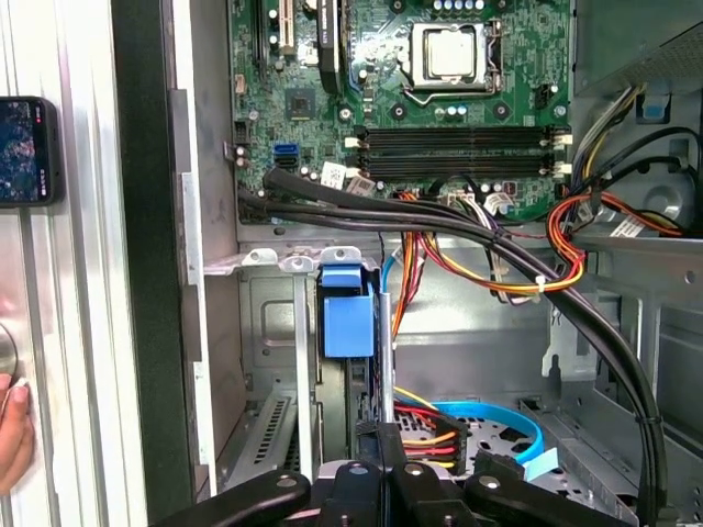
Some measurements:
> When you look at this photo, can you tell me which of the two, the seated disk at (346, 318) or point (21, 399), is positioned farther away from the camera that took it? Reply in plain English.
That would be point (21, 399).
> When you look at this photo, can you tell me which of the two, point (77, 281) or point (494, 495), is positioned farther away from the camera that took it? Reply in plain English.
That would be point (77, 281).
> When you look at this photo, can you tell me which of the two, point (258, 24) or point (78, 447), is positioned farther away from the camera that took it? Reply in plain English.
That would be point (78, 447).
> depth of point (421, 48)
Reply in plain English.
Roughly 12.3 inches.
